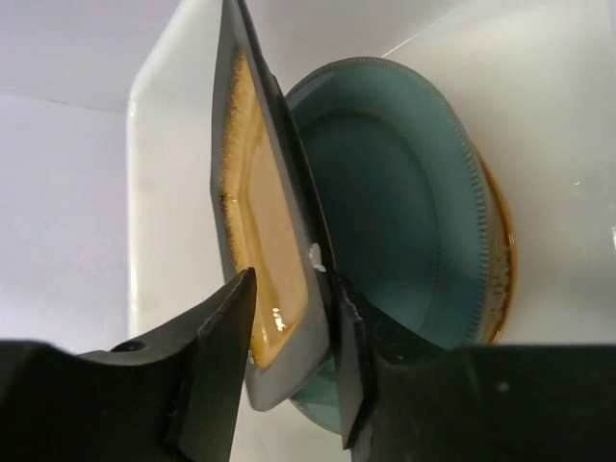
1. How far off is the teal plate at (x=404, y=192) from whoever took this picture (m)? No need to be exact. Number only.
0.18
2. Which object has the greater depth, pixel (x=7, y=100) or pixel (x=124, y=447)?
pixel (x=7, y=100)
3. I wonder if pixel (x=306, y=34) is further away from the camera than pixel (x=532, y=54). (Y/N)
Y
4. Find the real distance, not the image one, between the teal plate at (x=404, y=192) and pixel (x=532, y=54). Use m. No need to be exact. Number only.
0.09
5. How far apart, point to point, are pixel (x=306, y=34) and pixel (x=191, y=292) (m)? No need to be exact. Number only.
0.25
